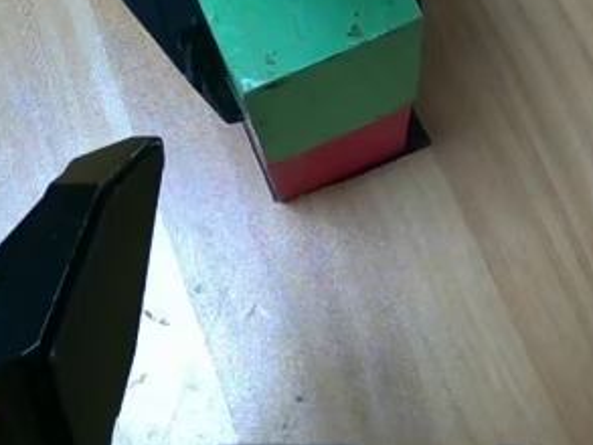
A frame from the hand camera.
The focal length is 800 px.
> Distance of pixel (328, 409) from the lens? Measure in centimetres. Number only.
22
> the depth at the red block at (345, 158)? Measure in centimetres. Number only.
22
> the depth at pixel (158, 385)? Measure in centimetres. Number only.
23
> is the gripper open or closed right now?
it's open
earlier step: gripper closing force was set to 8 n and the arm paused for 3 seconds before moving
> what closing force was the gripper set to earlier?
8 n
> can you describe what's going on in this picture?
a green block is sitting on top of a red one on a wooden surface, near the top of the view. black gripper fingers come in from the left and the top, and light is reflecting off the wood.
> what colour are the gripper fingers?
the gripper fingers are black.
